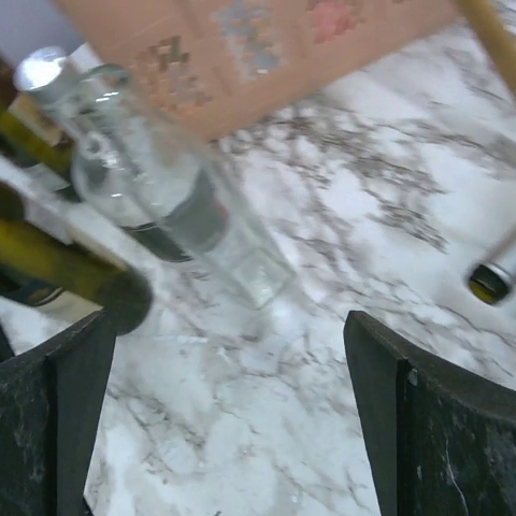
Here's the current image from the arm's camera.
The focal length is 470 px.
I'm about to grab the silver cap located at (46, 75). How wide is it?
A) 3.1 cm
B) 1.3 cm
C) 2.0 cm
A) 3.1 cm
